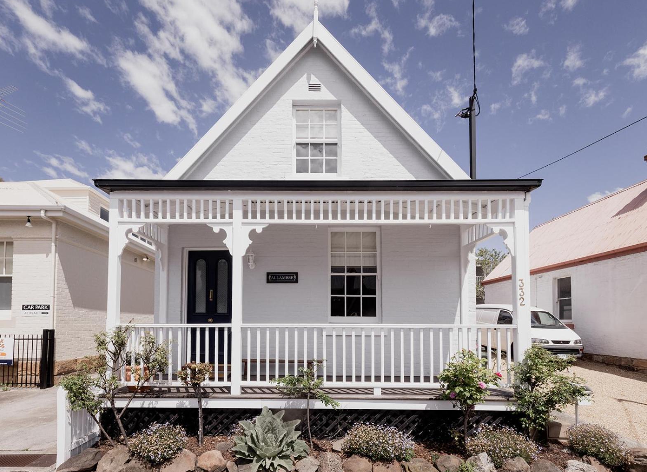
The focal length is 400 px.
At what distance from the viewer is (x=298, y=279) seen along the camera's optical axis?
323 inches

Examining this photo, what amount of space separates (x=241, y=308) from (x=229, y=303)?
215 cm

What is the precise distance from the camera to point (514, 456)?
534cm

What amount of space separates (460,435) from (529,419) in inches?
40.3

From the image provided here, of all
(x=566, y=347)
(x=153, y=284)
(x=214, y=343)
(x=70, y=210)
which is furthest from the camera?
(x=153, y=284)

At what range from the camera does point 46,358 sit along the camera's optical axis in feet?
30.6

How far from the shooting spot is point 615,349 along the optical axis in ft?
38.5

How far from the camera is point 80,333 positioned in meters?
10.8

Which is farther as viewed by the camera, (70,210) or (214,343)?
(70,210)

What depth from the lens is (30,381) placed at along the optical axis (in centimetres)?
940

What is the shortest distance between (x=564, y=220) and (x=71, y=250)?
63.3 ft

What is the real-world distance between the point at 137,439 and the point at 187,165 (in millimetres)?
5090

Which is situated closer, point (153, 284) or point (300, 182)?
point (300, 182)

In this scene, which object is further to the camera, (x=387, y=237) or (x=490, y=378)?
(x=387, y=237)

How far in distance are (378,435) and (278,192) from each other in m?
3.94

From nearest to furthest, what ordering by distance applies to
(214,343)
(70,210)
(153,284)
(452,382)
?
(452,382), (214,343), (70,210), (153,284)

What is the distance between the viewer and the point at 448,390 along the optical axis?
5.66 meters

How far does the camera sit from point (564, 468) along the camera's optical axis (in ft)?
17.4

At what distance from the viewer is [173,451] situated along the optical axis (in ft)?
17.7

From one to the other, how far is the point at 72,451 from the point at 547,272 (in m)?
15.9

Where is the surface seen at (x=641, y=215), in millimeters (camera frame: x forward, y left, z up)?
(12289, -9831, 636)

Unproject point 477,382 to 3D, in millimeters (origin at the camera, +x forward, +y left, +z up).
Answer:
(5502, -2128, -2030)

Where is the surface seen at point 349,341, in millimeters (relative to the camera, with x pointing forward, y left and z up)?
(7979, -525, -2108)
